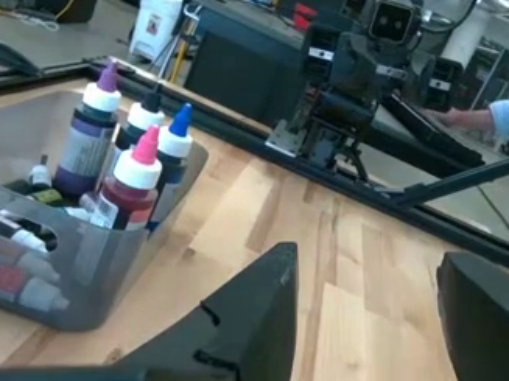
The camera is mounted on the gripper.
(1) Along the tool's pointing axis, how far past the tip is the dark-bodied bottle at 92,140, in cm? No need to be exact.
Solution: I'd say 23 cm.
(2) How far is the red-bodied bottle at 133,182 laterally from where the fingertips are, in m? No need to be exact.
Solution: About 0.12 m to the left, I think.
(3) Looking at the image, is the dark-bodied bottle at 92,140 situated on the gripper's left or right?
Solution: For the dark-bodied bottle at 92,140, it's left.
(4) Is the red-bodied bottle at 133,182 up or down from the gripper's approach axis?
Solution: Go down.
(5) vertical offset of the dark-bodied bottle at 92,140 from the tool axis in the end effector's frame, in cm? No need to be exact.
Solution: Go 3 cm down.
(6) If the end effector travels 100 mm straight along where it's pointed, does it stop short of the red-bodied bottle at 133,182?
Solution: yes
